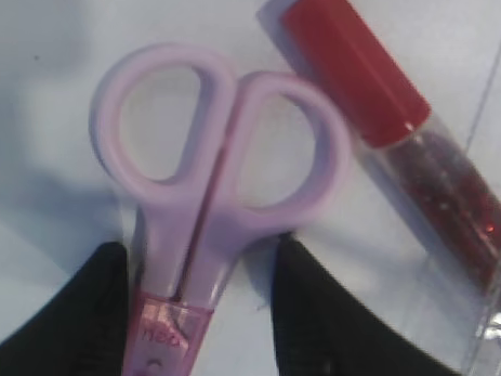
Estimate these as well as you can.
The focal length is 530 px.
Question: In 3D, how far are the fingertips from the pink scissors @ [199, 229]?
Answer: 1.4 centimetres

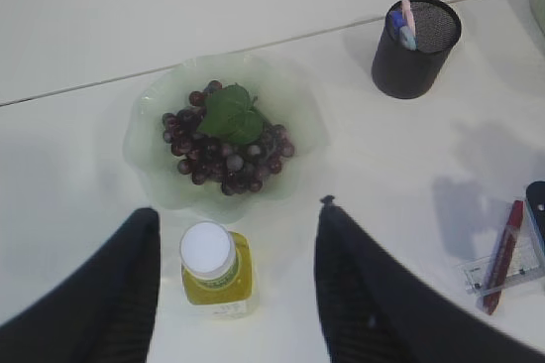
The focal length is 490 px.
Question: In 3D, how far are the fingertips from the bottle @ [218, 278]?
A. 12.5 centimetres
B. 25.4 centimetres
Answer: B.

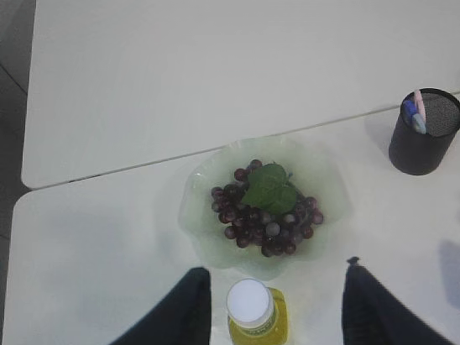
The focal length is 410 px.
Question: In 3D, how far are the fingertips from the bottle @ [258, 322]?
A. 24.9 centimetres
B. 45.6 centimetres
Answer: A.

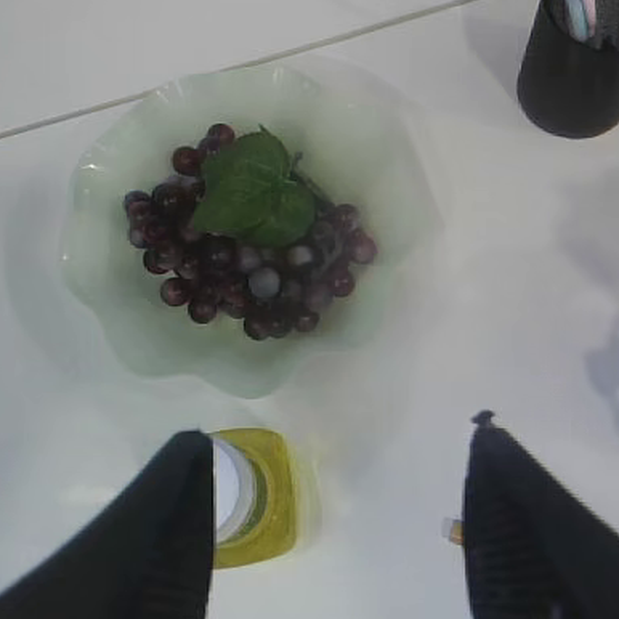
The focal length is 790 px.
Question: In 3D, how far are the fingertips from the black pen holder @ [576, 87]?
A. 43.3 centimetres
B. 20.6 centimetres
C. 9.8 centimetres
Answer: A.

